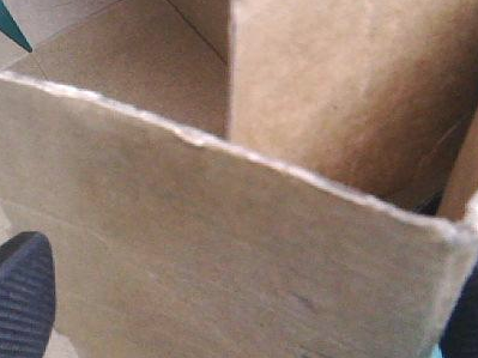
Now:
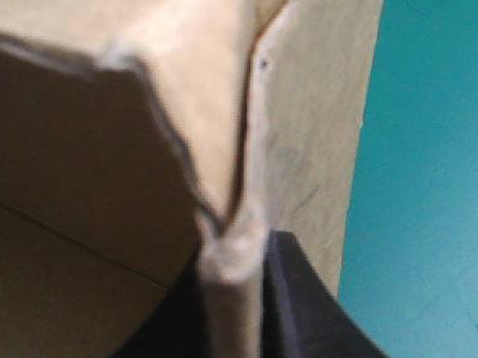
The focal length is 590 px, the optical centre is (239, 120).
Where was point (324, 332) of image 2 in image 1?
on the gripper
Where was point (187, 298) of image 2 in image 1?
on the gripper
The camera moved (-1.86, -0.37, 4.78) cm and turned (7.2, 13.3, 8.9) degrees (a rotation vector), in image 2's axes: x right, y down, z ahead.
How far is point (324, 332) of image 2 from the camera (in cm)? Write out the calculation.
Same point in image 1: it moves with the camera, so can't triangulate
Depth ~ 8.3 cm
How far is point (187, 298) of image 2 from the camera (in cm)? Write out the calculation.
Same point in image 1: it moves with the camera, so can't triangulate
Depth ~ 9.2 cm
